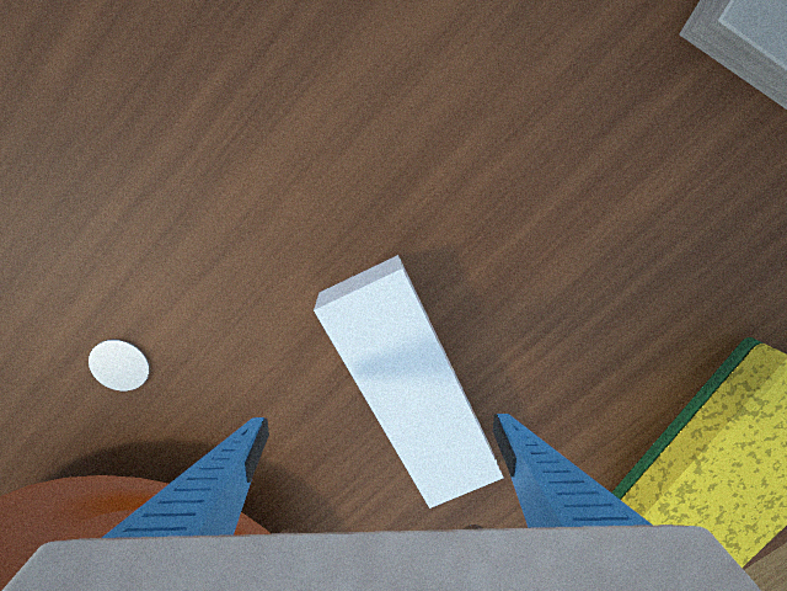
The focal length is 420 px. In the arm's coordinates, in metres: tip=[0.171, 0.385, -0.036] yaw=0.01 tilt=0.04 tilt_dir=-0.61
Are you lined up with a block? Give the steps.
Block: at (408, 381)
Where the gripper would land: (379, 376)
Offset right in the picture ≈ 0.013 m
Offset up in the picture ≈ -0.002 m
Picture right, in the arm's axes = (cos(yaw), sin(yaw)) = (cos(0.01), sin(0.01)) = (1.000, 0.010)
Picture up, in the arm's axes = (-sin(yaw), cos(yaw)) = (-0.010, 1.000)
Move = offset right * picture right + offset up * picture up = 0.013 * (1.000, 0.010) + (-0.002) * (-0.010, 1.000) = (0.013, -0.002) m
Goal = tip + move = (0.171, 0.385) + (0.013, -0.002) = (0.184, 0.383) m
Length of the move = sqrt(0.013^2 + (-0.002)^2) = 0.013 m
Lined up (within 0.02 m)? 0.013 < 0.02, so yes
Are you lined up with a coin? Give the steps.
Coin: at (119, 365)
Where the gripper would land: (379, 376)
Offset right in the picture ≈ -0.116 m
Offset up in the picture ≈ -0.001 m
Picture right, in the arm's axes = (cos(yaw), sin(yaw)) = (cos(0.01), sin(0.01)) = (1.000, 0.010)
Picture up, in the arm's axes = (-sin(yaw), cos(yaw)) = (-0.010, 1.000)
Move = offset right * picture right + offset up * picture up = -0.116 * (1.000, 0.010) + (-0.001) * (-0.010, 1.000) = (-0.116, -0.002) m
Goal = tip + move = (0.171, 0.385) + (-0.116, -0.002) = (0.055, 0.383) m
Length of the move = sqrt((-0.116)^2 + (-0.002)^2) = 0.116 m
Lined up (within 0.02 m)? 0.116 >= 0.02, so no
